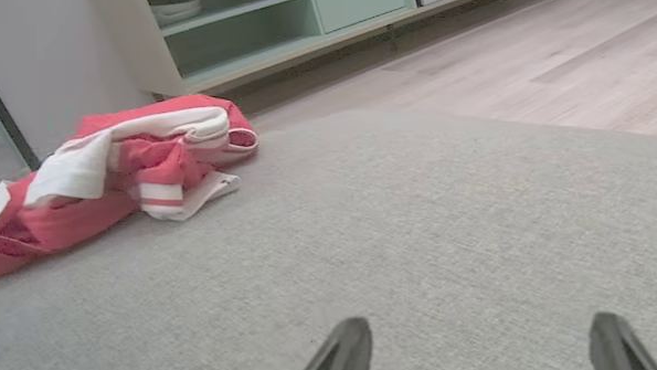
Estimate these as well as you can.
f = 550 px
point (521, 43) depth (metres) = 2.1
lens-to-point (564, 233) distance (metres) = 0.2
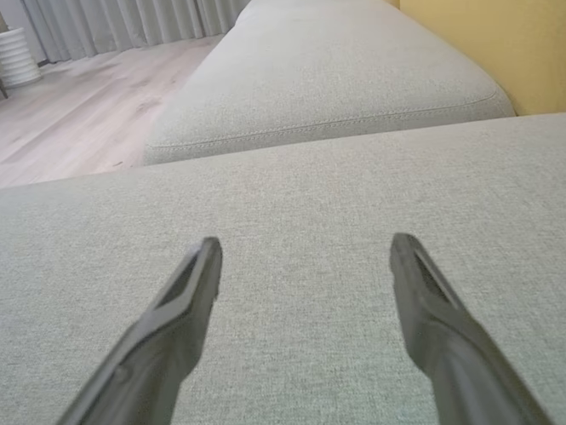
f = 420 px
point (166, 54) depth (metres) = 3.1
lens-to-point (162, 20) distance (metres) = 3.5
